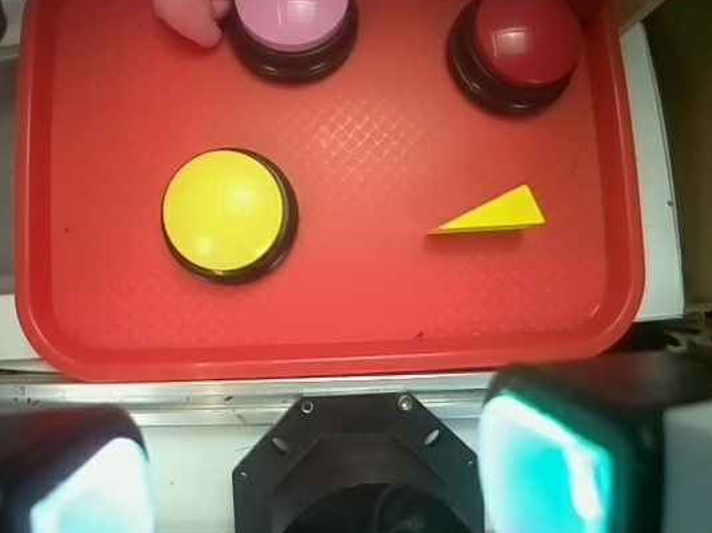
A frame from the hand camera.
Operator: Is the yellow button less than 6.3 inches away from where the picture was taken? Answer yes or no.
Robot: No.
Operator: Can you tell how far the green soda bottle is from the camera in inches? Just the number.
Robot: No green soda bottle in view.
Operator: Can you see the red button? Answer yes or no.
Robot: Yes.
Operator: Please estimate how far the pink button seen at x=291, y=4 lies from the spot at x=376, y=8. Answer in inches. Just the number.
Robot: 2.7
